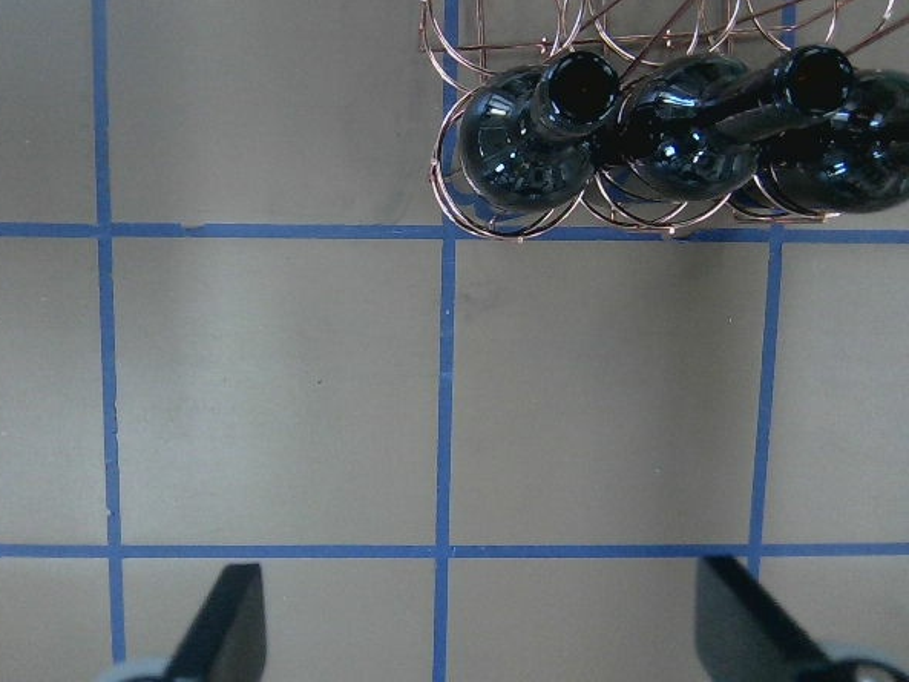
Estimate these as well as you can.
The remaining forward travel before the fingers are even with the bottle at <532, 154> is 16 cm.
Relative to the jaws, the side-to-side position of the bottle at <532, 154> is 4 cm right.
